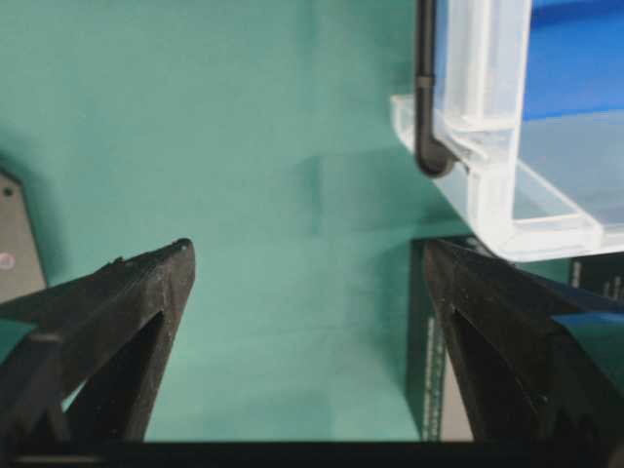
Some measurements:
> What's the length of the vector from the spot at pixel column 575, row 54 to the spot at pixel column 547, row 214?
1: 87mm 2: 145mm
2
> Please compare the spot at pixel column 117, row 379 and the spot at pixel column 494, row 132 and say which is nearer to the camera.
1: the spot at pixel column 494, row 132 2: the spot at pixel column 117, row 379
2
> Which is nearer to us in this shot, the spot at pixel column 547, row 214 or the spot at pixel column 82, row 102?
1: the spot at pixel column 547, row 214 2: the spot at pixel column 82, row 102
1
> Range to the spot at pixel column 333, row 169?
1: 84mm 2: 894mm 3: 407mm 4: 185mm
3
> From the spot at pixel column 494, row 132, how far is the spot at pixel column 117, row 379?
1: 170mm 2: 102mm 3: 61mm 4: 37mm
1
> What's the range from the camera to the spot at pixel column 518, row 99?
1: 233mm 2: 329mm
1
